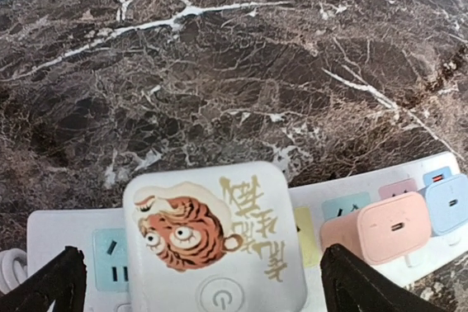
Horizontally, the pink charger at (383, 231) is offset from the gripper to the right.
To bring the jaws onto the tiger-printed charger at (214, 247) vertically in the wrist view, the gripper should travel two centimetres up.
